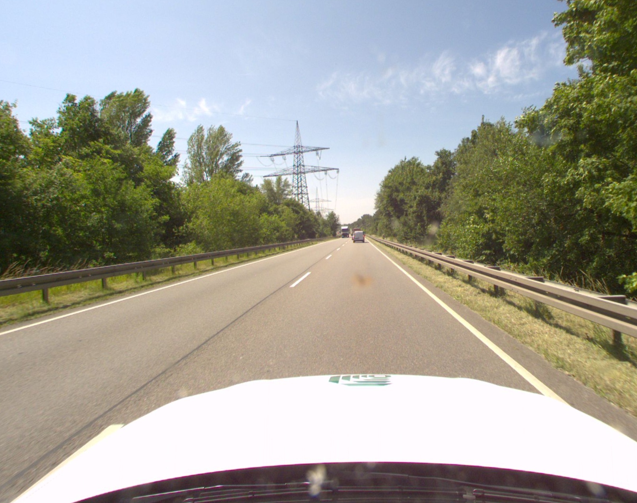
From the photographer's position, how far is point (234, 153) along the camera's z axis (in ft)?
197

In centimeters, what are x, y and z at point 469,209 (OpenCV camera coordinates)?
(812, -220, 1964)

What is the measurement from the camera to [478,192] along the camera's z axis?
19794 millimetres

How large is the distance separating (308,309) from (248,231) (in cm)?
3124

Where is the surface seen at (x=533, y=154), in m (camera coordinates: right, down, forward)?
(7.32, -3.22, 12.14)

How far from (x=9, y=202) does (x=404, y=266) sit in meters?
14.8

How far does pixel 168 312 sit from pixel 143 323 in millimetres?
885

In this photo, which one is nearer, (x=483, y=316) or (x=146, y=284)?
(x=483, y=316)

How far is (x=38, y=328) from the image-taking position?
7.06 meters

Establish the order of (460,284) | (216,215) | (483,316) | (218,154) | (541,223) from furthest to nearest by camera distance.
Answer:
(218,154), (216,215), (541,223), (460,284), (483,316)

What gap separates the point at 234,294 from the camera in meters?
10.2

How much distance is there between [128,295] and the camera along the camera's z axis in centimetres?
1059

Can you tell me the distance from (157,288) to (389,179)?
5682cm

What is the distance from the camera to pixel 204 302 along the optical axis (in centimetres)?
903

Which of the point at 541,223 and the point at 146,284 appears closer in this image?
the point at 146,284

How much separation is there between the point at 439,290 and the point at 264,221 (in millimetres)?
31066

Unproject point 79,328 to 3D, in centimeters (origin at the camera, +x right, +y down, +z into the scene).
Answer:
(-397, 125, 695)

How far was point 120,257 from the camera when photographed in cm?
1768

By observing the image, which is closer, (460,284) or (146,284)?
(460,284)

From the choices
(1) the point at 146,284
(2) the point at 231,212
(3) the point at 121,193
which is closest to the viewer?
(1) the point at 146,284

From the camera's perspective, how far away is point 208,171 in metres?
63.2

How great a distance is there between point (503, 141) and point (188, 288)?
13.1 metres

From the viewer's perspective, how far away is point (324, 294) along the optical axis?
959cm
